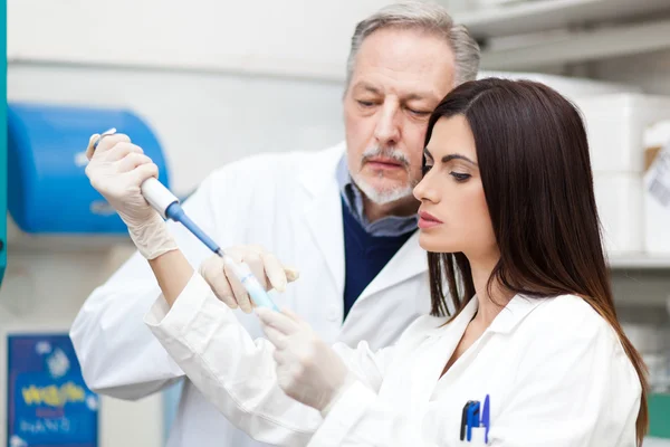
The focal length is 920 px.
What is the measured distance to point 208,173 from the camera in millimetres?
2713

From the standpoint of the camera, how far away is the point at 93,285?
2553mm

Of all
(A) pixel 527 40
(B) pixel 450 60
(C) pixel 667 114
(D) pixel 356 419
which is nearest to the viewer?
(D) pixel 356 419

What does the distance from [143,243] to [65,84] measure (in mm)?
1365

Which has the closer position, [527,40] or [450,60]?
[450,60]

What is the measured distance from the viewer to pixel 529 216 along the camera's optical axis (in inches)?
49.3

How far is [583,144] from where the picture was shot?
1288 mm

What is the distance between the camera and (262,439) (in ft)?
4.19

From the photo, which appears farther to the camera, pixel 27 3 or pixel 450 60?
pixel 27 3

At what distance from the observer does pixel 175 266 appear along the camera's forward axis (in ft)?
4.16

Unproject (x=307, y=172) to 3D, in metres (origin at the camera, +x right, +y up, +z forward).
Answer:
(-0.05, 0.10, 1.77)

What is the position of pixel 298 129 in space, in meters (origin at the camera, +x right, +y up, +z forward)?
(-0.11, 0.29, 2.85)

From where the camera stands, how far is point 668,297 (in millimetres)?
2471

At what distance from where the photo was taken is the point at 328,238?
1661mm

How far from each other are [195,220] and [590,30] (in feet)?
5.06

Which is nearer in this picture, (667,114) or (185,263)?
(185,263)

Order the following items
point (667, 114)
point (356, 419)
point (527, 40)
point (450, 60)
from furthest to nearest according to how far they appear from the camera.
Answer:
point (527, 40) → point (667, 114) → point (450, 60) → point (356, 419)

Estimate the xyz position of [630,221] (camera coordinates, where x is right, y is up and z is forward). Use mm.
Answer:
(714, 4, 2225)

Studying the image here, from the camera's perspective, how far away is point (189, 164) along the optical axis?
269 centimetres

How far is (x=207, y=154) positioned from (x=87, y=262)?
467mm

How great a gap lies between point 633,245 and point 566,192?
1.06 metres

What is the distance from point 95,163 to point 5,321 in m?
1.35

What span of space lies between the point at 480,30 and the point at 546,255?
1625 mm
